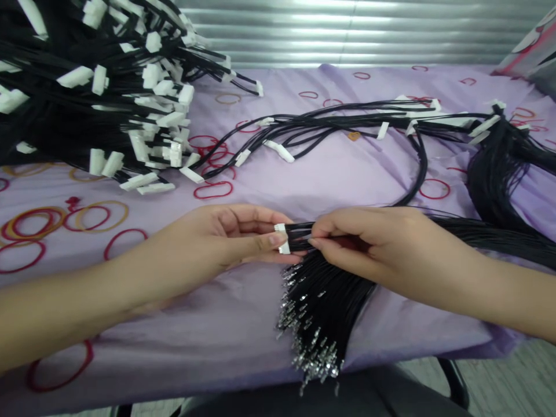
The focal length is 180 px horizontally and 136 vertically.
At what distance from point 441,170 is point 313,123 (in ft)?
0.619

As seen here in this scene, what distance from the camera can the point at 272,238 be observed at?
13.9 centimetres

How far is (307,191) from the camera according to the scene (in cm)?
20.1

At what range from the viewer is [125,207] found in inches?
7.56

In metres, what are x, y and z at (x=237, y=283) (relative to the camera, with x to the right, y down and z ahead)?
(-0.033, 0.081, 0.150)

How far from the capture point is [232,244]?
0.117 meters

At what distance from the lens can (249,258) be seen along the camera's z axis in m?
0.151

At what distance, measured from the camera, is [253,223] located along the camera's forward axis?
0.524ft

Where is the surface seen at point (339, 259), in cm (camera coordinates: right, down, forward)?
(4.3, 4.6, 12.3)

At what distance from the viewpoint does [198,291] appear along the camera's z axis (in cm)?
14.6

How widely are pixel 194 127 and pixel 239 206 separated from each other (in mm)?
214

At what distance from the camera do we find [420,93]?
328 millimetres

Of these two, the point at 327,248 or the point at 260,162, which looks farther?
the point at 260,162

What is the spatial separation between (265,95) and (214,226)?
13.40 inches

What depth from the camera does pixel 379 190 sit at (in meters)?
0.204

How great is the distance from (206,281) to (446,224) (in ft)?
0.711

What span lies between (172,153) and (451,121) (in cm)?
37.2

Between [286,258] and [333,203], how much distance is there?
9.2 cm

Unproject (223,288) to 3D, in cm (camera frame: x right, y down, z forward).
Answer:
(-4.3, 8.5, 14.8)
